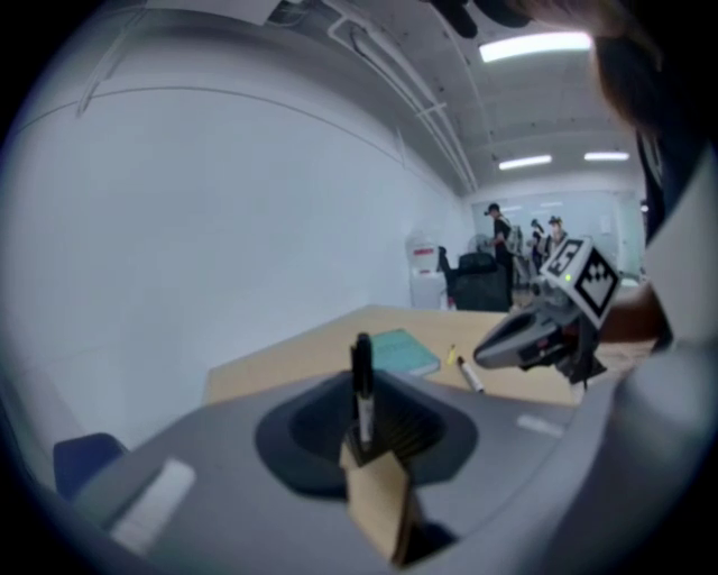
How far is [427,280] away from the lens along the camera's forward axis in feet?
5.043

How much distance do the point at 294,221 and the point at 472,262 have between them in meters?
1.290

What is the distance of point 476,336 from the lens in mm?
521

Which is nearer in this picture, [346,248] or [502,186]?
[346,248]

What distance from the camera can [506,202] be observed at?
352.6 cm

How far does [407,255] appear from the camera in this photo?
1.630 m

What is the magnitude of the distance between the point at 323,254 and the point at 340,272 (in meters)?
0.155

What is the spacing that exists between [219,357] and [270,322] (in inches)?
10.54

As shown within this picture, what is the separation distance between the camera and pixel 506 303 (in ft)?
3.477

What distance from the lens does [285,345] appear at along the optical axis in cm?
69.7

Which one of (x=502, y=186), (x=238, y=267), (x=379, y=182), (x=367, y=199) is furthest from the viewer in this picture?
(x=502, y=186)

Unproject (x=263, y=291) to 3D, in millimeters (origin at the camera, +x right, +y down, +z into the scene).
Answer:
(-428, 15, 688)

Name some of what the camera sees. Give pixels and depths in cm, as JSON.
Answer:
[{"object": "teal book", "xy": [393, 352], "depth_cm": 47.9}, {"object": "white marker", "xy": [469, 374], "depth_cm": 33.9}, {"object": "black pen", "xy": [361, 381], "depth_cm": 10.6}]

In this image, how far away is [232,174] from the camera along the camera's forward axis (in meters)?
0.555

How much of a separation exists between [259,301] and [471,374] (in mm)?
798

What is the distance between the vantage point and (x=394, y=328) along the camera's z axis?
28.62 inches

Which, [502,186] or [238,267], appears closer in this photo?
[238,267]

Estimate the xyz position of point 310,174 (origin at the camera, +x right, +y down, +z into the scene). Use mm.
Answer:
(-286, -652, 846)
